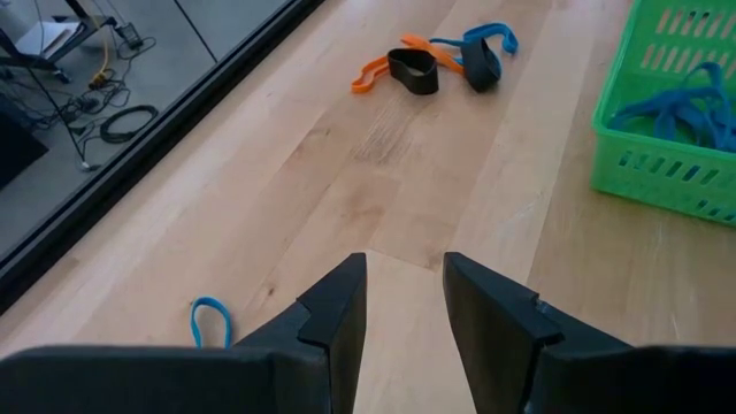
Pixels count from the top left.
Is the green basket at (673,174) on the gripper's right or left side? Answer: Right.
Is the green basket at (673,174) still farther away than 42 millimetres along the line the tool tip is pointing? Return a boolean. Answer: True
